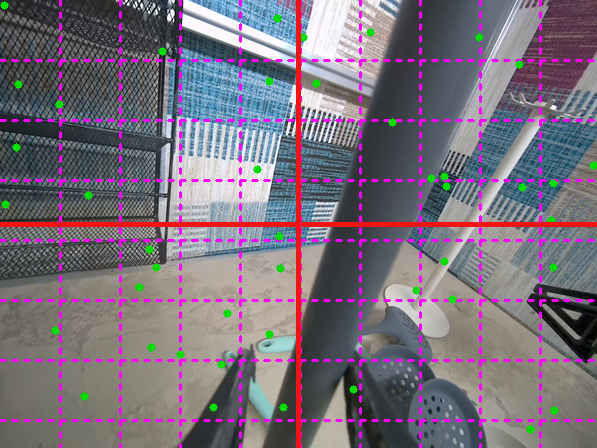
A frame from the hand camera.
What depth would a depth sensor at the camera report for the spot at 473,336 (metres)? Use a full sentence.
The estimated depth of the spot at 473,336 from the camera is 0.533 m.
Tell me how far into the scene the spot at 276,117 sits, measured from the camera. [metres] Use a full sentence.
The spot at 276,117 is at a depth of 0.489 m.
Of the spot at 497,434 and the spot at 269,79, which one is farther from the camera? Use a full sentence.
Between the spot at 269,79 and the spot at 497,434, the more distant from the lens is the spot at 269,79.
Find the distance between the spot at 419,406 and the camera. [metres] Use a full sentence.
The range from the camera to the spot at 419,406 is 0.307 m.
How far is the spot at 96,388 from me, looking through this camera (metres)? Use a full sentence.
The range from the camera to the spot at 96,388 is 0.279 m.
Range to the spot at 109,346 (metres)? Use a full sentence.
The camera sees the spot at 109,346 at a depth of 0.321 m.
